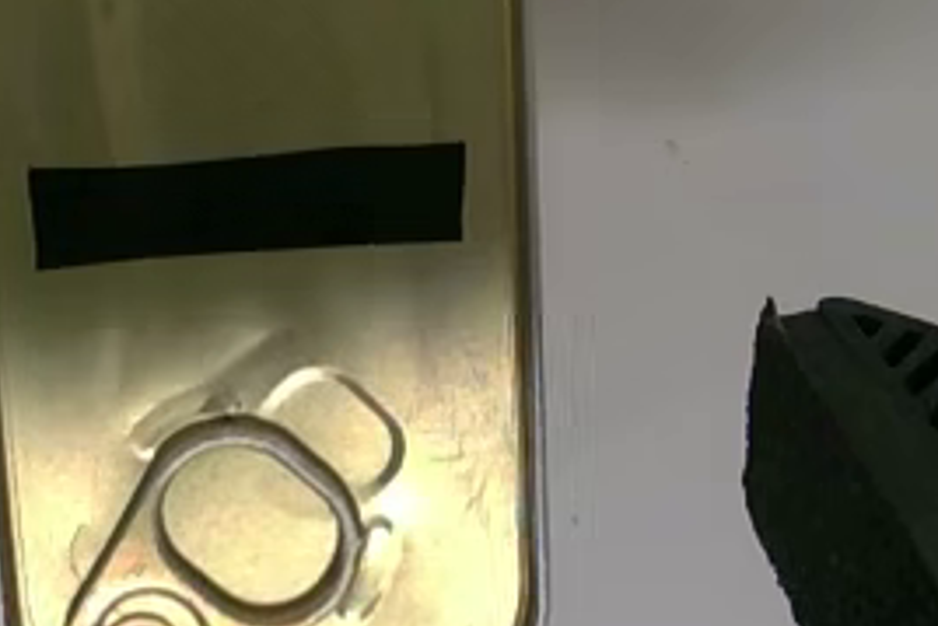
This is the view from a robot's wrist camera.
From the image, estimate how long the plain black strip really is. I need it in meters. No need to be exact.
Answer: 0.04 meters
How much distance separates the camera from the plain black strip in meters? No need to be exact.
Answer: 0.14 meters
